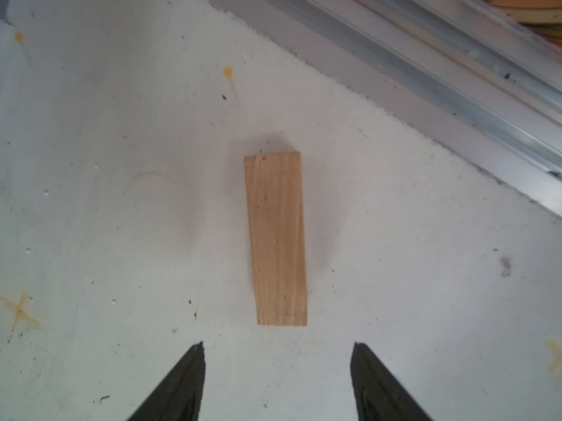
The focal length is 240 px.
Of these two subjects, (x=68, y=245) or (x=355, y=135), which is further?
(x=68, y=245)

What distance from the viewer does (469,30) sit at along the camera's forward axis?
14.1cm

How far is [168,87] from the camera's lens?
118mm

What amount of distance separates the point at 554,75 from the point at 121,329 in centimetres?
28.8

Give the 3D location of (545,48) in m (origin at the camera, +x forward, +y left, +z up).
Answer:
(0.137, -0.146, 0.083)

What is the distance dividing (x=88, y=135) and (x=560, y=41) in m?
0.256

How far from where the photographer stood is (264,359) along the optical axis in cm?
13.1

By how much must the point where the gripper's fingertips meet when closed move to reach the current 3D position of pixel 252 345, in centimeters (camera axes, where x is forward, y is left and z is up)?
(3.9, 1.4, -1.7)

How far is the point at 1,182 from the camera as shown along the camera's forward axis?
0.137 m

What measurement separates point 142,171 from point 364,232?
0.118 meters

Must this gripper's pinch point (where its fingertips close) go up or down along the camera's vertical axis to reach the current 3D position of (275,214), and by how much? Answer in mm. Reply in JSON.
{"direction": "up", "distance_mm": 53}

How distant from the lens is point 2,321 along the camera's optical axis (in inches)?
5.97

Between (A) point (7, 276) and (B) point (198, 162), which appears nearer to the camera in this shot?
(B) point (198, 162)

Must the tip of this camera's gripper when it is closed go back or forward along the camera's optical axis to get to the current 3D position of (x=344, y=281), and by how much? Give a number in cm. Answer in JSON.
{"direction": "forward", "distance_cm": 2.8}

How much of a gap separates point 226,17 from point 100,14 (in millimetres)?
63

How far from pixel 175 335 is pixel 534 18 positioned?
255 mm

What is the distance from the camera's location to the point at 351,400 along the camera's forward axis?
0.420ft

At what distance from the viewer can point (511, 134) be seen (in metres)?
0.121

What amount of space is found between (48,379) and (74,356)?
0.104 feet

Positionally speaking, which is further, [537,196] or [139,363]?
[139,363]

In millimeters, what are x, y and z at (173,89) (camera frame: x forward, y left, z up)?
(118, 53, 55)

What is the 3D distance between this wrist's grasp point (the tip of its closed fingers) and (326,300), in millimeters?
42

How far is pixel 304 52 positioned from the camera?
0.124 metres

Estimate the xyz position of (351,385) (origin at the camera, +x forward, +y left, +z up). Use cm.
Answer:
(12.7, -3.9, -9.1)

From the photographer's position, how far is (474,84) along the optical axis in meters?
0.118
